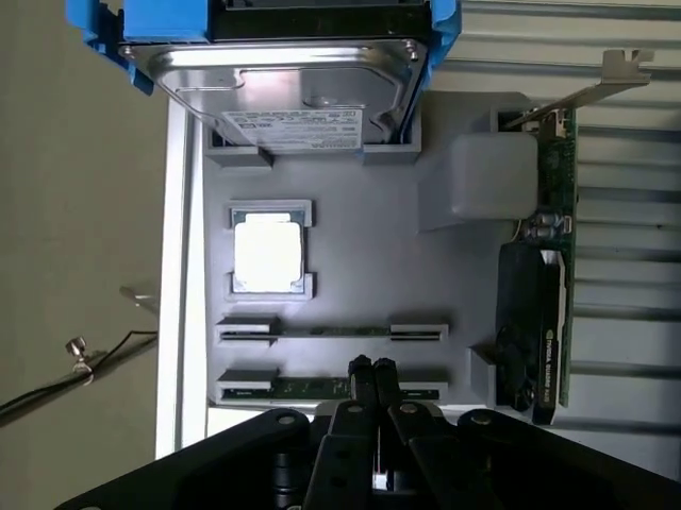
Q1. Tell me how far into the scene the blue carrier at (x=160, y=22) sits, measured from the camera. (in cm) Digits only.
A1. 12.4

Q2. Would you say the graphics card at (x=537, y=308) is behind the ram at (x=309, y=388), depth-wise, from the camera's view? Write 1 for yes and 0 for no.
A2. 0

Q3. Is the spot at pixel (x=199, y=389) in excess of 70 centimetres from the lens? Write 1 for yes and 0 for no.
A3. 0

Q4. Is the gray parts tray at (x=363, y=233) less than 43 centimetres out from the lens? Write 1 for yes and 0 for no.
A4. 1

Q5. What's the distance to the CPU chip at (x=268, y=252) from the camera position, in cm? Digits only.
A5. 26.5

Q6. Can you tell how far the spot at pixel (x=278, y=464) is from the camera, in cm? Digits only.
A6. 9.6

